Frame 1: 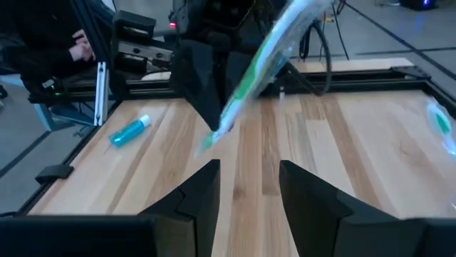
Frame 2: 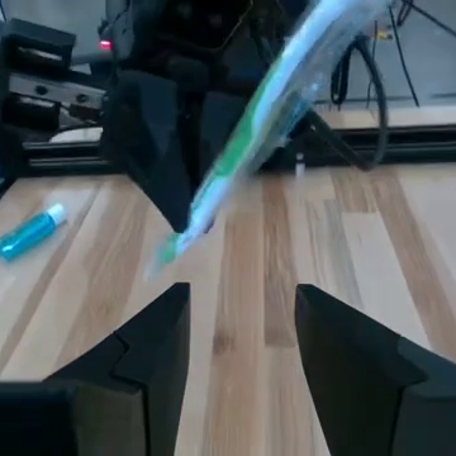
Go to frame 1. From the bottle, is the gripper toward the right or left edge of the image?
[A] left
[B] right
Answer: B
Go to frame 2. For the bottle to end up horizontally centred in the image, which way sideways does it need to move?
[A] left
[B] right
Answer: B
